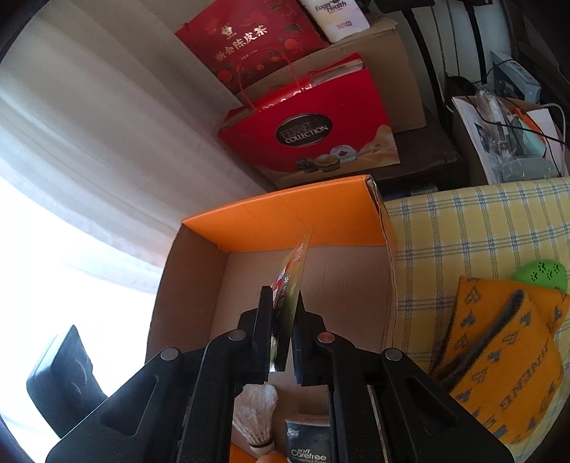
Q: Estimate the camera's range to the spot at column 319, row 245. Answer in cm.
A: 23.5 cm
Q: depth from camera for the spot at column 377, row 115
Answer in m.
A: 0.316 m
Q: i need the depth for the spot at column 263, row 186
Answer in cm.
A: 51.8 cm
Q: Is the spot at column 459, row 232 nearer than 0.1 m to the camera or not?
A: no
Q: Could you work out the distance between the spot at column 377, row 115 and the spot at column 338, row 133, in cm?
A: 8.6 cm
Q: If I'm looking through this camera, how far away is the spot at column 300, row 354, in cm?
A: 7.1 cm
